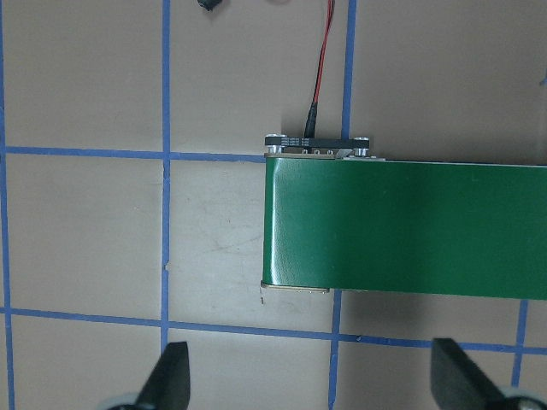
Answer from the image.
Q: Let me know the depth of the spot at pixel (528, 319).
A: ~512 millimetres
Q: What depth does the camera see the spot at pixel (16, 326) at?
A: ~586 millimetres
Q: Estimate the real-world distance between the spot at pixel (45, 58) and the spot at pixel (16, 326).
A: ~390 millimetres
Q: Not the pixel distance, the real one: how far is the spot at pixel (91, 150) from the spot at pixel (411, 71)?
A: ~438 millimetres
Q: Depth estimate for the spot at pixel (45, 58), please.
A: ~541 millimetres
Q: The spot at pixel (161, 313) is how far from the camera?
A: ~562 millimetres
